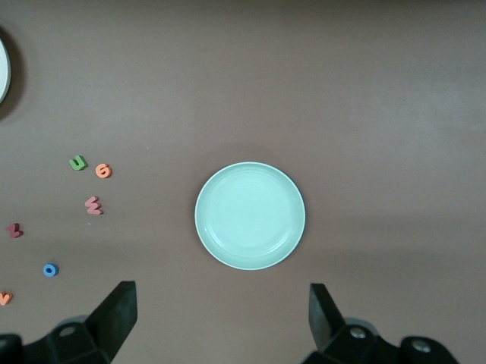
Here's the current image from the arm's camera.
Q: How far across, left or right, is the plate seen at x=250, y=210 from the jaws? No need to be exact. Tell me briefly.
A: Around 26 millimeters to the right.
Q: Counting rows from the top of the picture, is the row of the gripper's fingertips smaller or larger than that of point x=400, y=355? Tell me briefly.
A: The row number is smaller for the gripper's fingertips.
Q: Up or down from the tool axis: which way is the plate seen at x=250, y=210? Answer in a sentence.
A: Shift down.
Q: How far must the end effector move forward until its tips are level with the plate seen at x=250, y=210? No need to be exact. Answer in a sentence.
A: That'd be 379 millimeters.
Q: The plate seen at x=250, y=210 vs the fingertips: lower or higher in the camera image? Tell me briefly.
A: In the camera image, the plate seen at x=250, y=210 appears higher than the fingertips.
